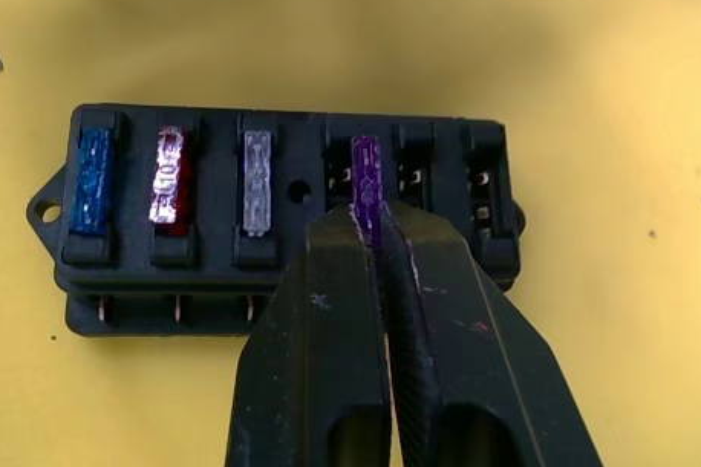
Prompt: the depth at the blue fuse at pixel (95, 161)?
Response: Roughly 0.119 meters from the viewpoint.

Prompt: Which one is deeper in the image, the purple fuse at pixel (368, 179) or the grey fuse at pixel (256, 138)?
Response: I'd go with the grey fuse.

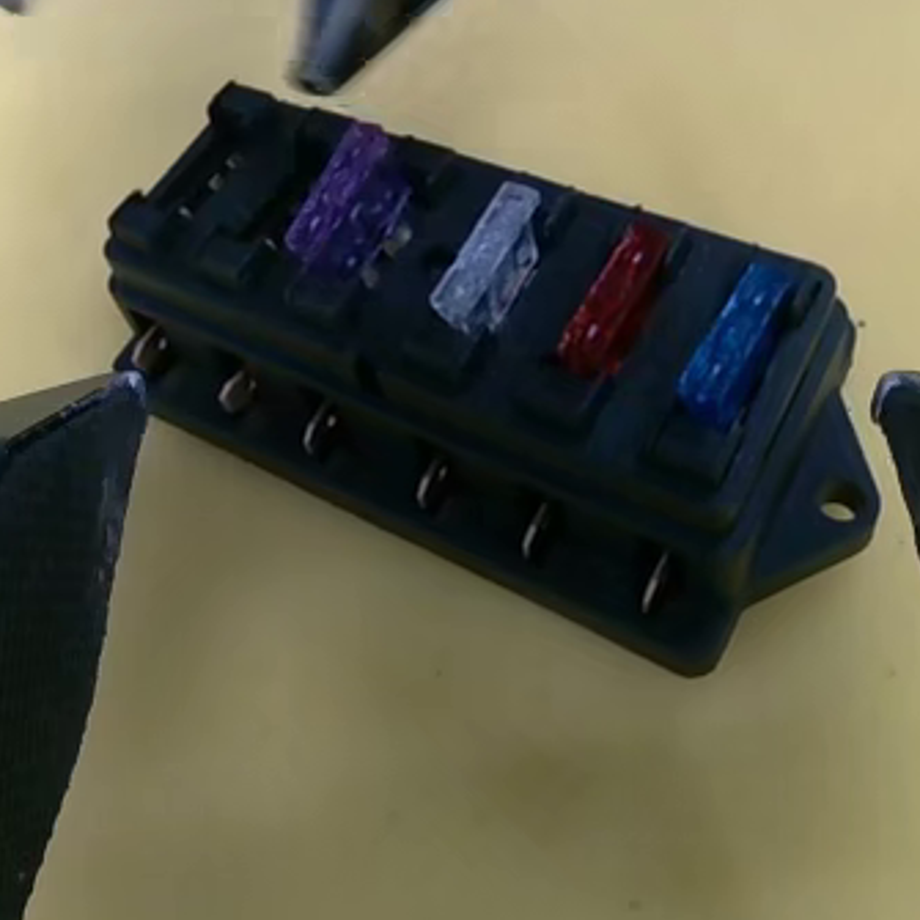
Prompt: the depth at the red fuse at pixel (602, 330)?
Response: Roughly 0.127 meters from the viewpoint.

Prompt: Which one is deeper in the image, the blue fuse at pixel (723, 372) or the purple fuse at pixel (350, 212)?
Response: I'd go with the purple fuse.

